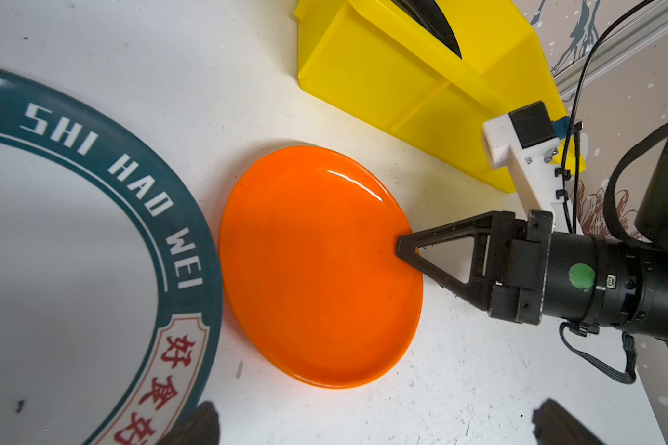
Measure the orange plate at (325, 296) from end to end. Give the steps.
Real span ≈ 14.5 cm
Edges: (291, 147), (347, 386)
Apparent span = sqrt((347 - 291)^2 + (386 - 147)^2) = 245 px
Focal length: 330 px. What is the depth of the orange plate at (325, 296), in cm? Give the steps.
Distance = focal length * real span / apparent span = 330 * 14.5 / 245 = 19.5 cm
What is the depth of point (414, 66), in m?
0.246
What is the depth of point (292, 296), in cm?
19.7
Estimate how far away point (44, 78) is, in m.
0.157
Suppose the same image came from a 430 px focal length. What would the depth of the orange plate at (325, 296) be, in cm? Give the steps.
Distance = focal length * real span / apparent span = 430 * 14.5 / 245 = 25.4 cm
